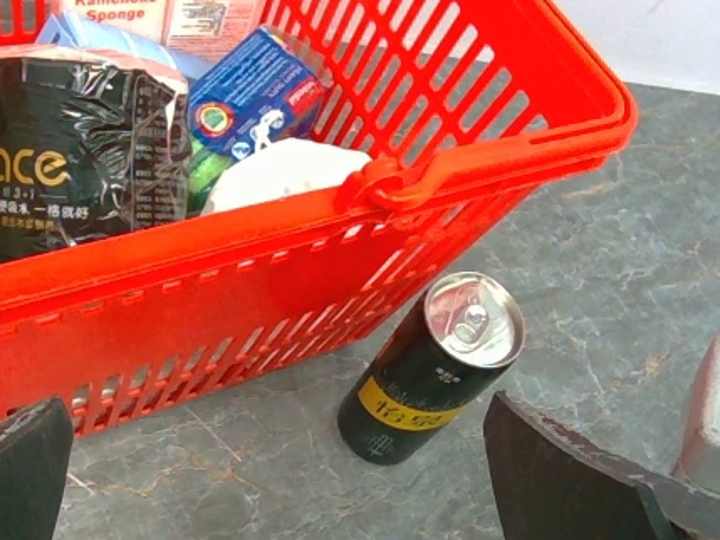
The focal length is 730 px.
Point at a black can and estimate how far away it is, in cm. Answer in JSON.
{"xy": [428, 368], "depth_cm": 35.9}
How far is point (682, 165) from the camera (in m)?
0.72
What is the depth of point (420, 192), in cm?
25.4
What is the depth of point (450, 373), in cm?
35.3
